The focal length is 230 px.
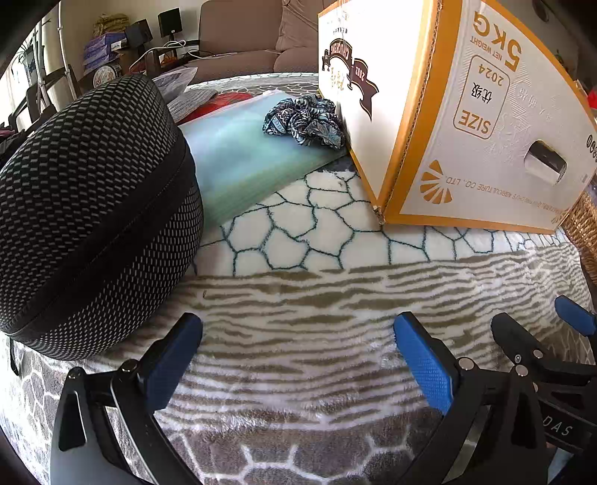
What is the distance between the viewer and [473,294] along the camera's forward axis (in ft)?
0.448

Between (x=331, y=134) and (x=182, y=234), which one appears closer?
(x=182, y=234)

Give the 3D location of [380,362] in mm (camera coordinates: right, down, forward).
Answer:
(47, 65, 115)

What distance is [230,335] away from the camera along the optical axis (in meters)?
0.125

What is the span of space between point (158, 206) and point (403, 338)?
0.462 feet

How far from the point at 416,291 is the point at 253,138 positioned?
20.9cm

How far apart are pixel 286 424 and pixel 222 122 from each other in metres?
0.301

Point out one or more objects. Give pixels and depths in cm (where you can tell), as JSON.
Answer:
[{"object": "black case", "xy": [90, 209]}, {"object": "blanket", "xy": [298, 335], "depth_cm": 12.6}]

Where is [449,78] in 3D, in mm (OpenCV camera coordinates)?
(70, -79, 67)

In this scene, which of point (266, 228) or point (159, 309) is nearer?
point (159, 309)

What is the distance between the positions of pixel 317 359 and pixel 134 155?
13.9 cm

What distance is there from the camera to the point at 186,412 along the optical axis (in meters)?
0.095

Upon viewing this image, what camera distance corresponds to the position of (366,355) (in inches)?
4.65

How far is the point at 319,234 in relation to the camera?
0.169m

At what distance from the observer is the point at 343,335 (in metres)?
0.126

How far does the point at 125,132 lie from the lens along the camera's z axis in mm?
71

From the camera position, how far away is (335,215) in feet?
0.588

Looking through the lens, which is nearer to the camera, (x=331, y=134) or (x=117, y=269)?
(x=117, y=269)
